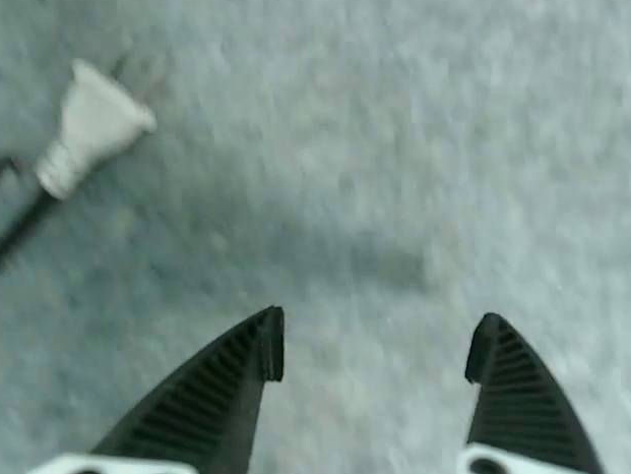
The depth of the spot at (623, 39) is 129 mm.
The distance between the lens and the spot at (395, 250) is 141 mm.
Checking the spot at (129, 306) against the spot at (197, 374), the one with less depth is the spot at (197, 374).
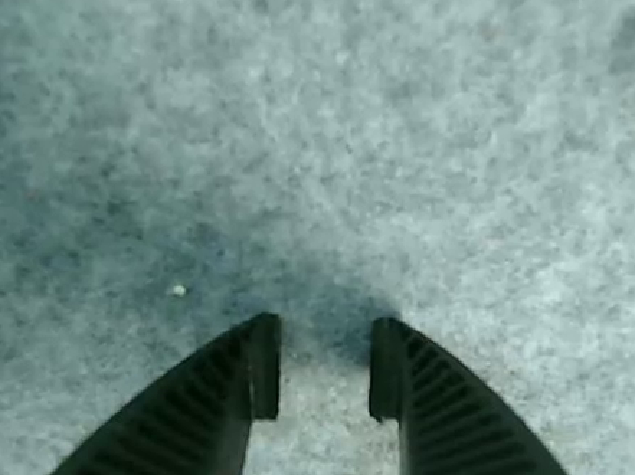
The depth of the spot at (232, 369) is 103 mm.
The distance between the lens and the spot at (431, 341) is 112 mm.
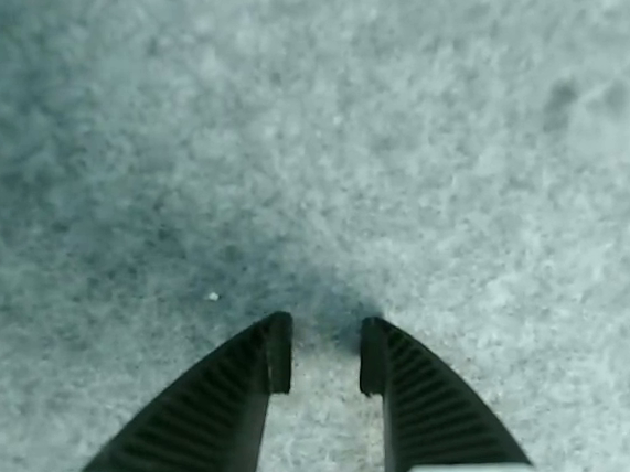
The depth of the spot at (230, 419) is 89 mm.
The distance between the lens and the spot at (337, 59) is 95 mm.
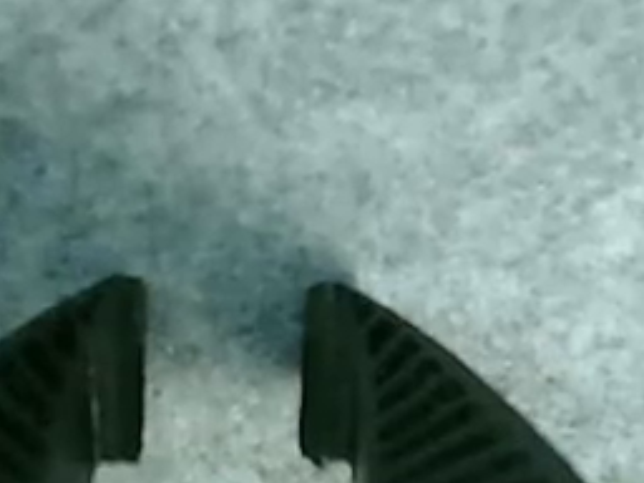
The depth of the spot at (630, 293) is 124 mm.
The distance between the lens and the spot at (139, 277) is 118 mm.
